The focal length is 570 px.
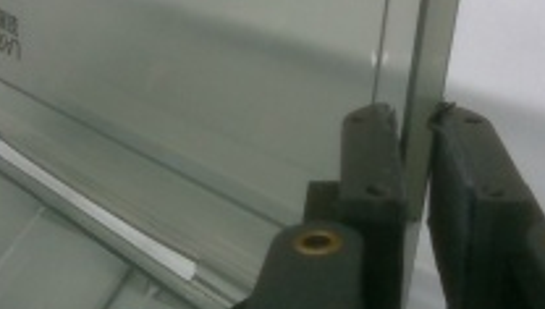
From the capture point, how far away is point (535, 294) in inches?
2.44

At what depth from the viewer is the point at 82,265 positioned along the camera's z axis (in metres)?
0.173

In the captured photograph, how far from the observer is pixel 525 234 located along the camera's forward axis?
2.70 inches

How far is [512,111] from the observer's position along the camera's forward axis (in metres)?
0.158

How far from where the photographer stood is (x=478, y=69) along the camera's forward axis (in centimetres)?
16.9

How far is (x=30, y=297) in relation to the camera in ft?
0.531

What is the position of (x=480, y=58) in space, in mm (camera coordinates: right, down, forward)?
(65, -30, 170)

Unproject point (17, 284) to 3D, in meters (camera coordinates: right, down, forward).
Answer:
(-0.063, 0.032, 0.157)

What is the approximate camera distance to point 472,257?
7.4 centimetres

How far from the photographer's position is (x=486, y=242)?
0.237 feet

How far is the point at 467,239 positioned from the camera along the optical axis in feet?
0.242
